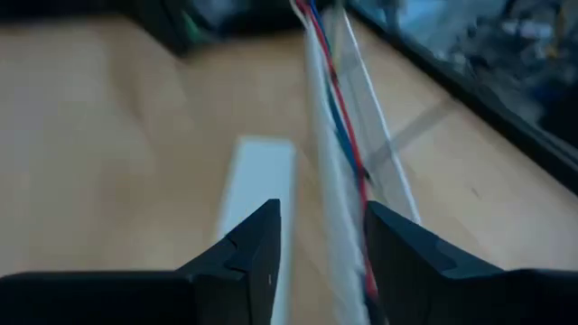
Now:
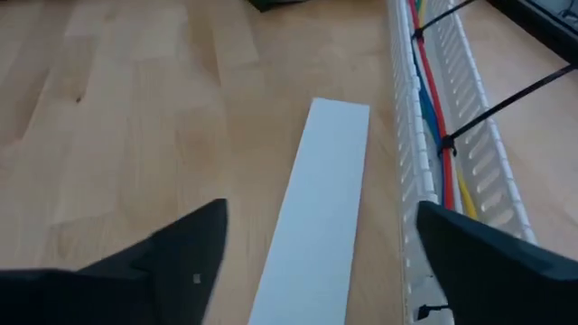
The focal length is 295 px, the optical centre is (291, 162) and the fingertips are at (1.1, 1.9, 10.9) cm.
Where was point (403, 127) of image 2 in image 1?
[324, 162]
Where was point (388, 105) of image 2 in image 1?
[311, 142]
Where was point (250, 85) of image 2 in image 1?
[176, 126]
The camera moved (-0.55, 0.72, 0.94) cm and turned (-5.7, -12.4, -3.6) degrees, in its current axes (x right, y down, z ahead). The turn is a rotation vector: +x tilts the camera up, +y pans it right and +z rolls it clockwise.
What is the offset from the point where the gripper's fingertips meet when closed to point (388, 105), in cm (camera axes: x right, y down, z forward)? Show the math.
Match in image 1: (311, 142)
Lens distortion: small
With the camera's turn undone = (311, 142) rotated by (5.7, 12.4, 3.6) degrees = (380, 114)
Parallax in y = 114 - 105 = 9 px, too small to triangulate
Depth ~ 26.7 cm
Right of the camera ~ 8.9 cm
Down from the camera ~ -5.3 cm
Offset = (right, down, depth) - fingertips = (8.9, -5.3, 26.7) - (1.1, 1.9, 10.9) = (7.8, -7.2, 15.8) cm
Between the fingers? no
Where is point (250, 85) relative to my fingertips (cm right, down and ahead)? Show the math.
Match in image 1: (176, 126)
Lens distortion: small
With the camera's turn undone = (176, 126) rotated by (5.7, 12.4, 3.6) degrees = (247, 94)
Parallax in y = 94 - 85 = 9 px, too small to triangulate
Depth ~ 28.6 cm
Right of the camera = (x - centre x) * depth / focal length = (250 - 291) * 28.6 / 295 = -4.0 cm
Down from the camera = (y - centre y) * depth / focal length = (85 - 162) * 28.6 / 295 = -7.5 cm
Offset = (right, down, depth) - fingertips = (-4.0, -7.5, 28.6) - (1.1, 1.9, 10.9) = (-5.1, -9.4, 17.7) cm
Between the fingers? no
